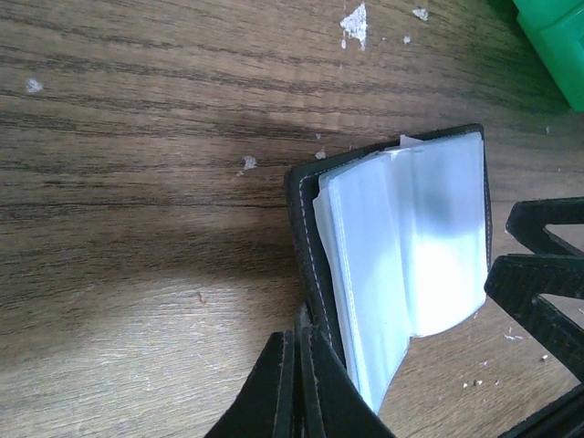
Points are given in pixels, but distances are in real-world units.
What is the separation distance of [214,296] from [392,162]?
95 millimetres

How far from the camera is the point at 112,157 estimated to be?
4.39 inches

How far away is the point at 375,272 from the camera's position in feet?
0.464

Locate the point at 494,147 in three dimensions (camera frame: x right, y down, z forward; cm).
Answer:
(12.1, -4.5, 21.6)

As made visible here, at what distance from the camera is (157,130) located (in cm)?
11.7

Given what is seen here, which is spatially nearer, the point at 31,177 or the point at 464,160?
the point at 31,177

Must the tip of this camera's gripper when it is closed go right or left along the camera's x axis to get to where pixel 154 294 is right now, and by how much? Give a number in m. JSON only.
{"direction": "left", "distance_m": 0.049}

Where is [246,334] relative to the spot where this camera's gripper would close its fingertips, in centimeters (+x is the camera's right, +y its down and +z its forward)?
(-2.0, 1.1, 4.9)

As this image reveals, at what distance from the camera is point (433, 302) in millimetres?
181

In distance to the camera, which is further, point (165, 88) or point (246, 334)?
point (246, 334)

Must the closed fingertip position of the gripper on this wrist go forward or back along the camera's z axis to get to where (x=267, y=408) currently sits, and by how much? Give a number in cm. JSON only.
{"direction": "back", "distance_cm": 3.8}

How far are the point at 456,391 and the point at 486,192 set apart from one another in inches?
5.02

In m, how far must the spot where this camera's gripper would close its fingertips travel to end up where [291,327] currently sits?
0.061

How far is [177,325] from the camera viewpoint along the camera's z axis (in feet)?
0.422

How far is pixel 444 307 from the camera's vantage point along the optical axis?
0.609 ft

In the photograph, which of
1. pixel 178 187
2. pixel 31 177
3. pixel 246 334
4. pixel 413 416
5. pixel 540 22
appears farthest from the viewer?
pixel 413 416

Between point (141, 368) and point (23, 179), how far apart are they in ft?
0.234

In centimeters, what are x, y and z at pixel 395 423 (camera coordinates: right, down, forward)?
(5.6, 11.4, 20.0)

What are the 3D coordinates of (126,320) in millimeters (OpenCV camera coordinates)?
(-57, 33, 119)

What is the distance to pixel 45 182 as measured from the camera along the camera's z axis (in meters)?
0.103

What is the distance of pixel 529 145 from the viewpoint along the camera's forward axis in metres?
0.236

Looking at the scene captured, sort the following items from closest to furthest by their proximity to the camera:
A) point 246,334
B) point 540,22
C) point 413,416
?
point 246,334 → point 540,22 → point 413,416

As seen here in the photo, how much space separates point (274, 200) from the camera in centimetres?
14.3

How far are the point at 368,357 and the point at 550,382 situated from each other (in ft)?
0.876

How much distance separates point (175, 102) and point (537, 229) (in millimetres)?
161

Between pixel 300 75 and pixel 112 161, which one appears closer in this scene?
pixel 112 161

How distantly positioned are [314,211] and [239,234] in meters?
0.034
